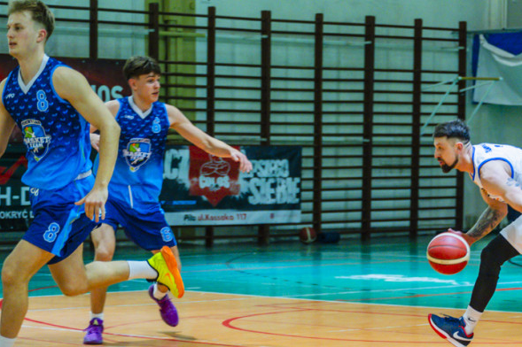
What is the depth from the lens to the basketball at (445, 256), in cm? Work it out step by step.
Opposite edges: (426, 253), (470, 253)
Real span across the view ≈ 25.3 cm
Span in pixels = 470 − 426 = 44 px
Focal length ≈ 1250 px
Depth = focal length × real span / span in pixels = 1250 × 25.3 / 44 = 718.8 cm
